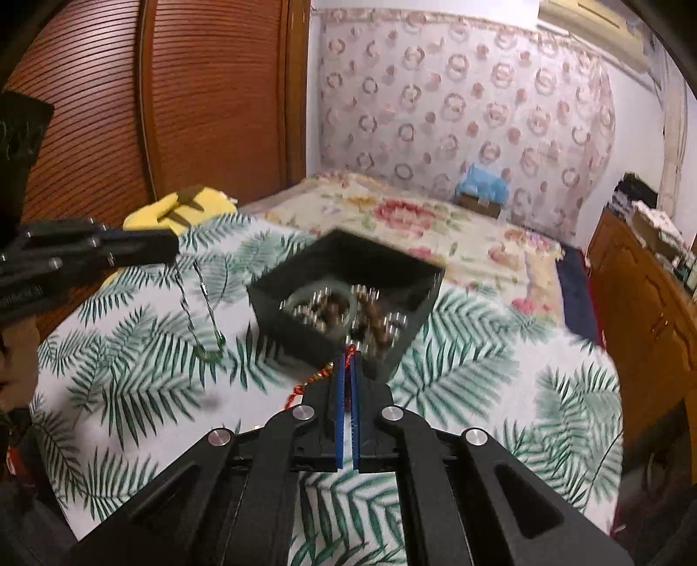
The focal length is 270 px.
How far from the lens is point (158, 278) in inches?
12.03

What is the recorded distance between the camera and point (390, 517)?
0.421ft

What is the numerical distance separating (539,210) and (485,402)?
6.450 ft

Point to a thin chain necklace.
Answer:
[210,355]

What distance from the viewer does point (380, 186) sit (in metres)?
1.338

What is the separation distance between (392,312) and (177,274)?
0.281 m

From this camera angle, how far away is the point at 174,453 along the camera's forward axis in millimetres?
148

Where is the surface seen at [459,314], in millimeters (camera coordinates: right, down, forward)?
(120, 22, 269)

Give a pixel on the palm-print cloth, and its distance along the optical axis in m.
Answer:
(479, 370), 0.217 m

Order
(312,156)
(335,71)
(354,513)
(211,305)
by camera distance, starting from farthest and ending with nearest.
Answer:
(312,156) > (335,71) > (211,305) > (354,513)

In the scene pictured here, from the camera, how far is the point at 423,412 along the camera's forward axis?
0.622 feet

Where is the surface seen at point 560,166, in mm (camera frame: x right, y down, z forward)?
(1485, -884, 1261)

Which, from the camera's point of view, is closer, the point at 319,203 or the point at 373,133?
the point at 319,203

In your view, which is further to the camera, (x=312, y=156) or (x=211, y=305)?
(x=312, y=156)

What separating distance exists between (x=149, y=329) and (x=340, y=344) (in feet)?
0.742

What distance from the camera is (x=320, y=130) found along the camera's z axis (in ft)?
6.533

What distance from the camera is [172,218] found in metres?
0.595

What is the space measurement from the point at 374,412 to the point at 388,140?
2.138 meters

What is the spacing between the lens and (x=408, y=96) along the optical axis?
152.7cm
